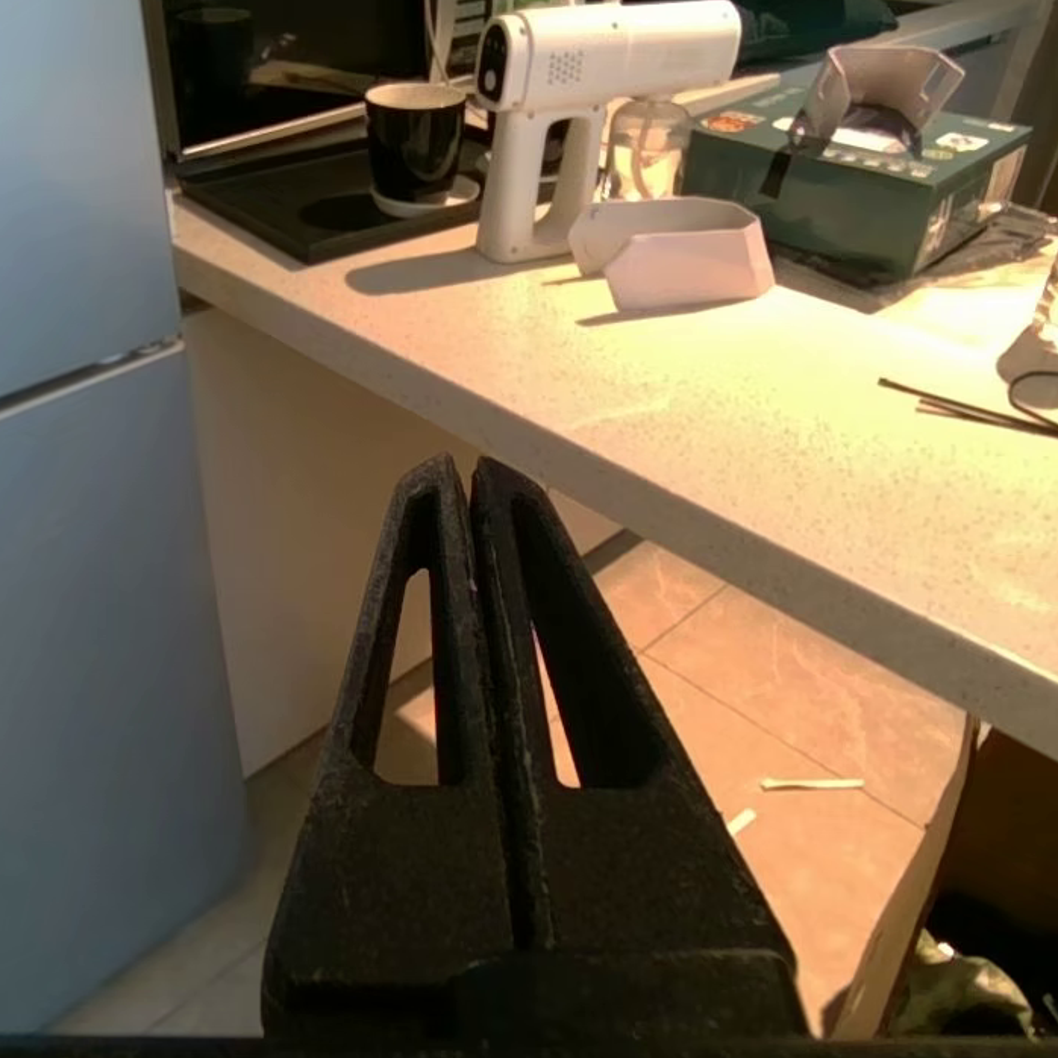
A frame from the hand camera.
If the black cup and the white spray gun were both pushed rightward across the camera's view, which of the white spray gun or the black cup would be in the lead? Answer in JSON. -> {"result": "the white spray gun"}
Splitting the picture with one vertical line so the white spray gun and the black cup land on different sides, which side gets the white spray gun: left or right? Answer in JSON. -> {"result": "right"}
